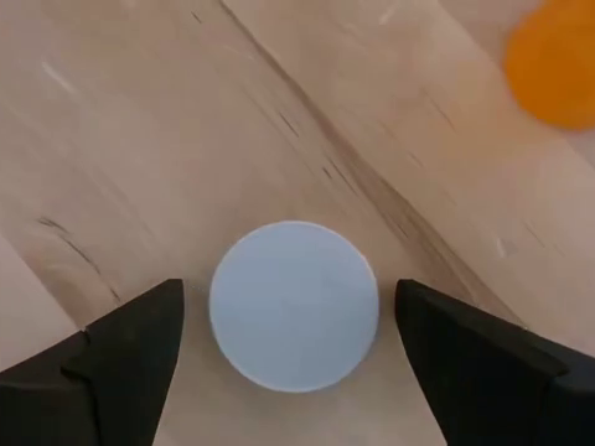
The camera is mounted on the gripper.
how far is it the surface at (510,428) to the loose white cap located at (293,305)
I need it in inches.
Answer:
approximately 2.0 inches
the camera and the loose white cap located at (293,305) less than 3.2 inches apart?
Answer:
nope
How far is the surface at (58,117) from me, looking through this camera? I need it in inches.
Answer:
approximately 4.4 inches
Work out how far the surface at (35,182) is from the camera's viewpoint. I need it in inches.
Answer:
approximately 4.3 inches
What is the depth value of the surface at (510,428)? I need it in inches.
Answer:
approximately 2.7 inches
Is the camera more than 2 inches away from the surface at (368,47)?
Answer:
yep
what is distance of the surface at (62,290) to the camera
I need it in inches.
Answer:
approximately 4.3 inches
